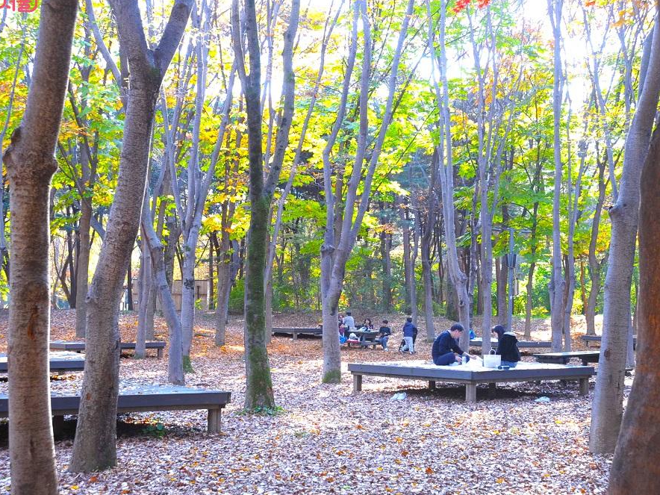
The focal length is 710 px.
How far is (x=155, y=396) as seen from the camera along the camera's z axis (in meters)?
7.85

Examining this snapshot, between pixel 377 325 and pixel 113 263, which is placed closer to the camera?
pixel 113 263

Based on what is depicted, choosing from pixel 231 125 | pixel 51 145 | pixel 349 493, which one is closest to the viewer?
pixel 51 145

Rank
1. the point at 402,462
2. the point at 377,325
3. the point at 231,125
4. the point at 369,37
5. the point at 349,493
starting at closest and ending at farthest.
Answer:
the point at 349,493 < the point at 402,462 < the point at 369,37 < the point at 231,125 < the point at 377,325

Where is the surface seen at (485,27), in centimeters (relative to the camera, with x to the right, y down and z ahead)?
(355, -503, 1599)

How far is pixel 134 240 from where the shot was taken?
5675 mm

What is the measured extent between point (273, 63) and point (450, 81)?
617 cm

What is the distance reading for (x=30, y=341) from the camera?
3781mm

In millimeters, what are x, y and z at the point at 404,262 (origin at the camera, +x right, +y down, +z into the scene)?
(3601, 724, 34013)

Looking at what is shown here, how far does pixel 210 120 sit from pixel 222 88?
2.83 feet

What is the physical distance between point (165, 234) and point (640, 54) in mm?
15970

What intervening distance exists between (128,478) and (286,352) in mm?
15579

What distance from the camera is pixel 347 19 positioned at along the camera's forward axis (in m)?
14.2

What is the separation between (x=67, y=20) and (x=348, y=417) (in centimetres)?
713

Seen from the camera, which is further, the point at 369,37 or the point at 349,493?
the point at 369,37

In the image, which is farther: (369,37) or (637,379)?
(369,37)

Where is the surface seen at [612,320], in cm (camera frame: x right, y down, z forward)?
(283, 73, 695)

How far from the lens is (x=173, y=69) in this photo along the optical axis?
14.4 m

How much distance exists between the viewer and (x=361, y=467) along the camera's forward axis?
671cm

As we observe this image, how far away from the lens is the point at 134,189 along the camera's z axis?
5767 millimetres

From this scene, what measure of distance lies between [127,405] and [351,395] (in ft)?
17.1

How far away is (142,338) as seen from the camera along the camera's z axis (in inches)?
695

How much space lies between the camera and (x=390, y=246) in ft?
121
